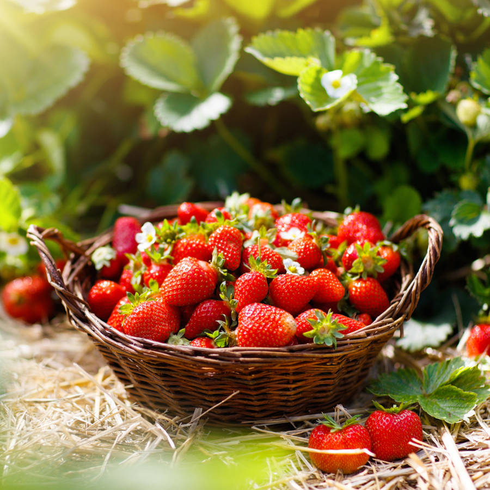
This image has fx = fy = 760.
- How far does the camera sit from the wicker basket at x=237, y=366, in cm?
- 41.0 centimeters
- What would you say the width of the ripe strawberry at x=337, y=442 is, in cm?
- 3.5 centimeters
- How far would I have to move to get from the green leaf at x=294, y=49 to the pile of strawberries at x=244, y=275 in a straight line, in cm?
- 19.1 centimeters
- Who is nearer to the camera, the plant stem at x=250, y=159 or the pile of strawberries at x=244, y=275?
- the pile of strawberries
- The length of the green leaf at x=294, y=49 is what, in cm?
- 6.4 centimeters
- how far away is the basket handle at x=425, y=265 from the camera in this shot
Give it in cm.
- 45.1 centimeters
